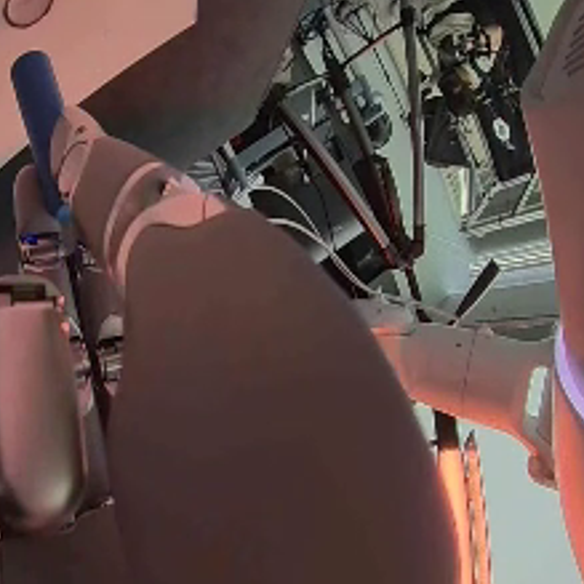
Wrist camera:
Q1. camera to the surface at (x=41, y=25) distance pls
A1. Roughly 10.9 centimeters.

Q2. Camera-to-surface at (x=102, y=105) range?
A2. Roughly 21.9 centimeters.

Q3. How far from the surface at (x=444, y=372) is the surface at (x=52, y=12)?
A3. Roughly 45.6 centimeters.

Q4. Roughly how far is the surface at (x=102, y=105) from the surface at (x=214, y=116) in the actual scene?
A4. Roughly 22.4 centimeters.

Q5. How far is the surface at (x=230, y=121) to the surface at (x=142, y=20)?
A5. Roughly 34.6 centimeters.

